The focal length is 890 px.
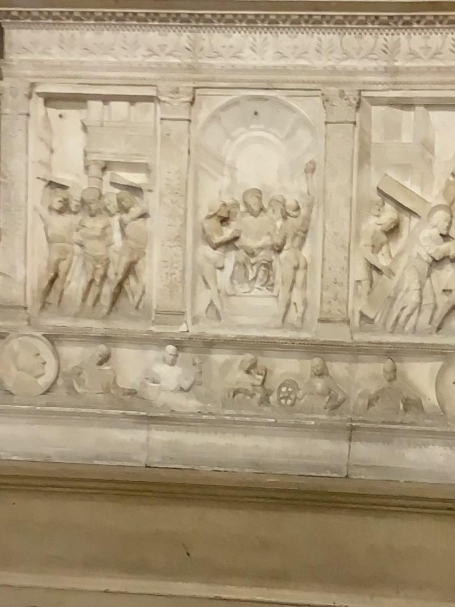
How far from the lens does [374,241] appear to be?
4.10 meters

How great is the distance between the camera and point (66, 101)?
168 inches

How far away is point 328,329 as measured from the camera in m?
4.12

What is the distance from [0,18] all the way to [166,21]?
2.61 feet

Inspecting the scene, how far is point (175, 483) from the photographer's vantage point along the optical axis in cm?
407

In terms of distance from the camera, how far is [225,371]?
4168 millimetres

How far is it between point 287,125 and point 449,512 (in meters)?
1.93

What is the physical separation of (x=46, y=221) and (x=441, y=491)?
87.9 inches

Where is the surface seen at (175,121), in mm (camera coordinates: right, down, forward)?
(-243, -849, 4208)

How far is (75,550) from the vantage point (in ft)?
13.6

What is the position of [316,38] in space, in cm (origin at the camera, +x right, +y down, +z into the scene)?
(41, -121, 408)

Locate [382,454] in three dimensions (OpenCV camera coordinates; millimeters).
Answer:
(709, 687, 3985)

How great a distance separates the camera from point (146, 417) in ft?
13.7

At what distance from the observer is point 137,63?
4.20 metres

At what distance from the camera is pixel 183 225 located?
4.22 meters
